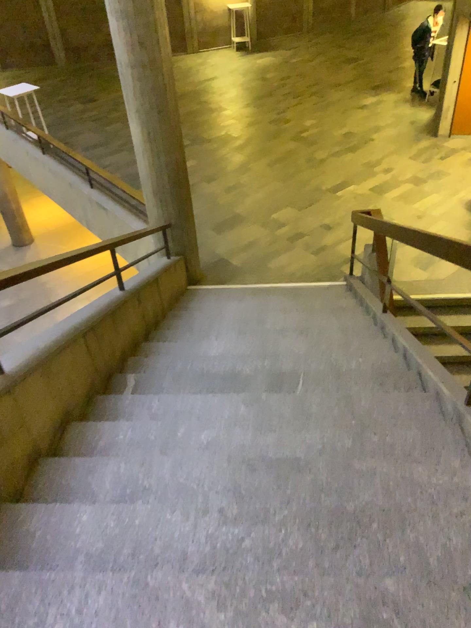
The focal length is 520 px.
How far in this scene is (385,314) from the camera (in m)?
4.30

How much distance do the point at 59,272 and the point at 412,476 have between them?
212 centimetres

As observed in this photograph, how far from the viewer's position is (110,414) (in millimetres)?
2840

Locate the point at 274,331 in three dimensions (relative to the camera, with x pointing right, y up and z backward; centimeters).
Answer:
(33, -20, -433)

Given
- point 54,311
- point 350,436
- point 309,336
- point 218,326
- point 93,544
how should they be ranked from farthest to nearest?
point 218,326
point 309,336
point 54,311
point 350,436
point 93,544

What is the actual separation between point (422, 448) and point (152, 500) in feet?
4.02

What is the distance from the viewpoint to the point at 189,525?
1878 millimetres

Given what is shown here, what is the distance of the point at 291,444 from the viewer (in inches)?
95.7

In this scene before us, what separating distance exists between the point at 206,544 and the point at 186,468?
0.53 meters

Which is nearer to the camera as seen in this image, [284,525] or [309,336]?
[284,525]

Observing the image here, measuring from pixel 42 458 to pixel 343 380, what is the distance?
1763 mm

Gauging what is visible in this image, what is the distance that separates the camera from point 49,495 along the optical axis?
213 cm

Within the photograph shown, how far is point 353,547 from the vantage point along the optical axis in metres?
1.74

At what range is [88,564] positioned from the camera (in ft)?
5.55

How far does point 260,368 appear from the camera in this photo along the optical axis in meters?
3.50

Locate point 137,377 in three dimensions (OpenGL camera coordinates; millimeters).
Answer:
(-638, -463, -3426)

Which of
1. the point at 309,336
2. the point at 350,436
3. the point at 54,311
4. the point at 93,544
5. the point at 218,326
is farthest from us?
the point at 218,326

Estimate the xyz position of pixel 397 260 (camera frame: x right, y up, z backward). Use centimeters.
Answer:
(138, 40, -441)

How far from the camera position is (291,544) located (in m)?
1.75

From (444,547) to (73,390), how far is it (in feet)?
6.28

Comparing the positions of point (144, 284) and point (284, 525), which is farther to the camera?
point (144, 284)

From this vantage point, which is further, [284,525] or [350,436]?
[350,436]

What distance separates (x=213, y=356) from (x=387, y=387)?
1304mm
